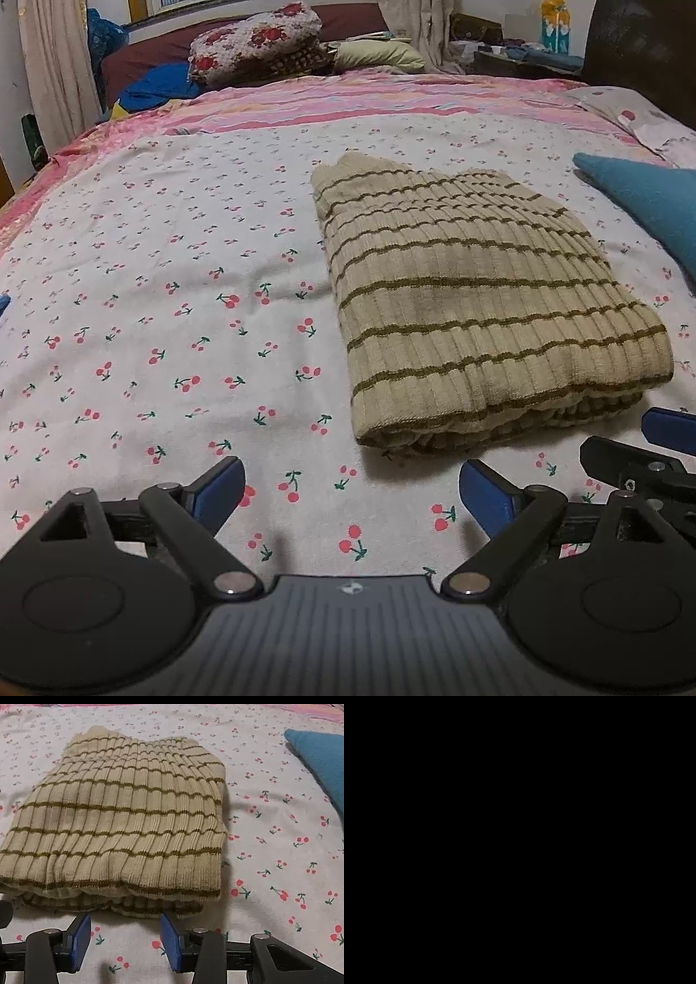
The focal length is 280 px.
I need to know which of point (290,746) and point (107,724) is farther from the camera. point (107,724)
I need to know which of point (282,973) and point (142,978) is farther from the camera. point (142,978)
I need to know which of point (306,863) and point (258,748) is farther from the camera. point (258,748)
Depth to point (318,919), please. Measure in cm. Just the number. 21.0
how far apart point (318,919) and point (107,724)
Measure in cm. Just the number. 54.8
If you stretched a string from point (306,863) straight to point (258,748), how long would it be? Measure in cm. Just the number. 28.2
